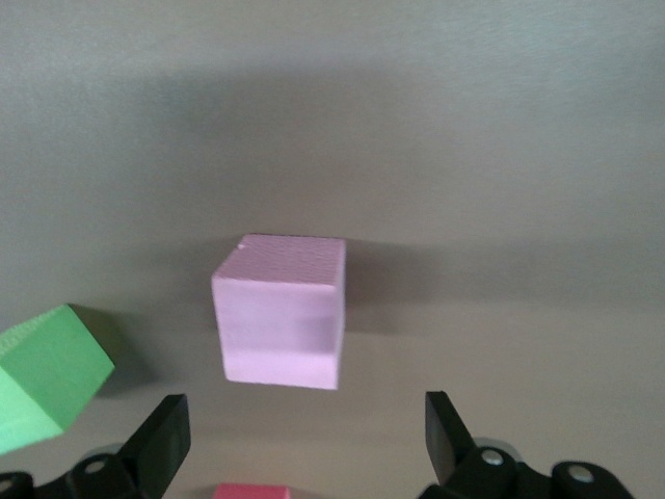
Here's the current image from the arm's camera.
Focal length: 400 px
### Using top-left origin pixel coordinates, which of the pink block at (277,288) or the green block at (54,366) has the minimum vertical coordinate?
the pink block

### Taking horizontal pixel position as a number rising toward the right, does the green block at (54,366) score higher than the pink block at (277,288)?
no

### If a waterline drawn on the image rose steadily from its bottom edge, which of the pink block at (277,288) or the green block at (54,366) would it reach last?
the pink block

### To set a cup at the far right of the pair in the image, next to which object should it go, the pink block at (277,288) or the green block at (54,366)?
the pink block

